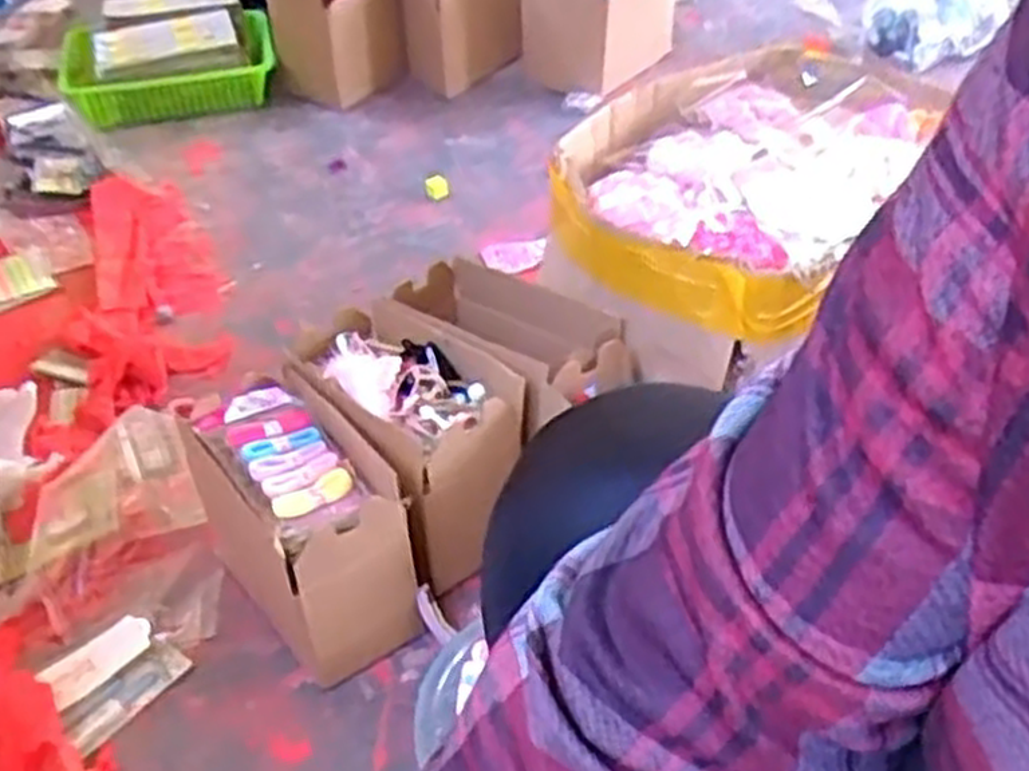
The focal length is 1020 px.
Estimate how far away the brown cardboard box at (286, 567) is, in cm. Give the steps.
Opposite edges: (290, 387), (378, 660)
True span ≈ 24.7 cm
Apparent span = sqrt((378 - 290)^2 + (660 - 387)^2) = 287 px
Distance from the camera = focal length * true span / apparent span = 1020 * 24.7 / 287 = 87.8 cm
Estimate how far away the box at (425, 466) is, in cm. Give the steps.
Opposite edges: (321, 330), (474, 576)
True span ≈ 25.8 cm
Apparent span = sqrt((474 - 321)^2 + (576 - 330)^2) = 290 px
Distance from the camera = focal length * true span / apparent span = 1020 * 25.8 / 290 = 90.7 cm
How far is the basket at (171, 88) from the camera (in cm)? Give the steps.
Opposite edges: (56, 81), (276, 61)
True span ≈ 35.7 cm
Apparent span = sqrt((276 - 56)^2 + (81 - 61)^2) = 221 px
Distance from the camera = focal length * true span / apparent span = 1020 * 35.7 / 221 = 164.8 cm
